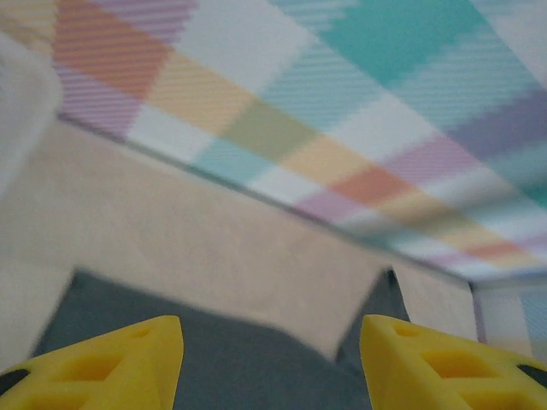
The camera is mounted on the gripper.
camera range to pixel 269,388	42.3 cm
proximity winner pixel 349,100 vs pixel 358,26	pixel 358,26
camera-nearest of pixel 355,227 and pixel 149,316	pixel 149,316
